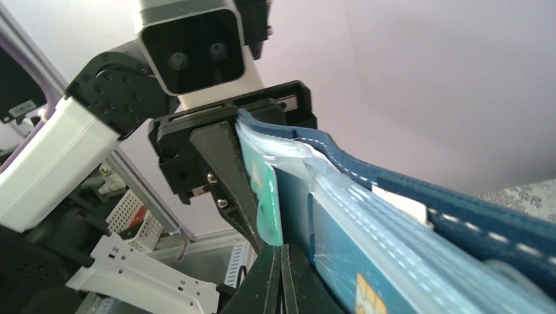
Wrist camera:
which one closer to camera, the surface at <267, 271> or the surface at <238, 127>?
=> The surface at <267, 271>.
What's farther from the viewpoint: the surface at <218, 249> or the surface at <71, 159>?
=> The surface at <218, 249>.
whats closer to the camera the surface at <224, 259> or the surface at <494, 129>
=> The surface at <494, 129>.
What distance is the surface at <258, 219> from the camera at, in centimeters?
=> 11.6cm.
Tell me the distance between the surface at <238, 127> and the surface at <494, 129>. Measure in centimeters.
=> 60.0cm.
